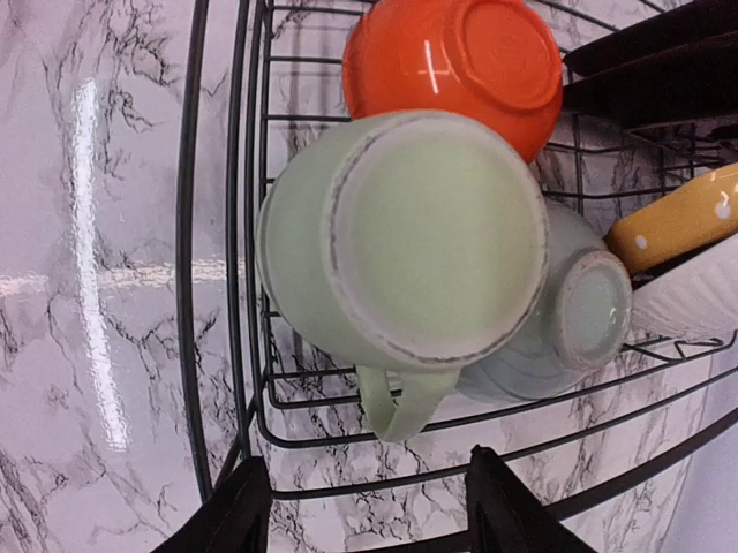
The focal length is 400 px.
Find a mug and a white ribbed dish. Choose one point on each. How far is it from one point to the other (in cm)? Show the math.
Mug: at (404, 227), depth ≈ 7.9 cm
White ribbed dish: at (690, 304), depth ≈ 13.8 cm
Difference in the image plane ≈ 14.4 cm
Depth difference = 13.8 − 7.9 = 5.9 cm
Distance = √(difference in the image plane² + depth difference²) = √(14.4² + 5.9²) = 15.6 cm
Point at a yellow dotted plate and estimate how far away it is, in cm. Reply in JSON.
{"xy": [698, 213], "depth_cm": 12.4}
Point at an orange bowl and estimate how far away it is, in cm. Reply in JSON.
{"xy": [480, 60], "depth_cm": 13.6}
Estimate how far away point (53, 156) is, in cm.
16.6
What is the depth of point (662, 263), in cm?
14.9
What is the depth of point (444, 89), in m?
0.140
